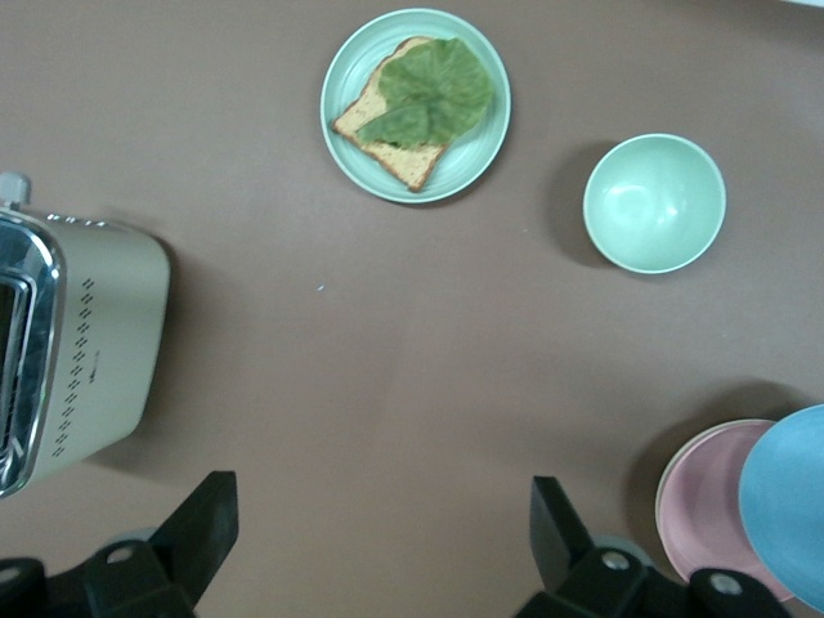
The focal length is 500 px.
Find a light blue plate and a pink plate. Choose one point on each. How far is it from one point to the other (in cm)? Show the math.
Light blue plate: at (470, 155), depth ≈ 53.4 cm
Pink plate: at (699, 524), depth ≈ 53.2 cm
Difference across the image ≈ 46.7 cm
Depth difference = 53.4 - 53.2 = 0.2 cm
Distance = √(difference across the image² + depth difference²) = √(46.7² + 0.2²) = 46.7 cm
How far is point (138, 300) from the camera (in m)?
0.508
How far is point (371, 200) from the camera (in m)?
0.553
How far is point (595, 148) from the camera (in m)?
0.533
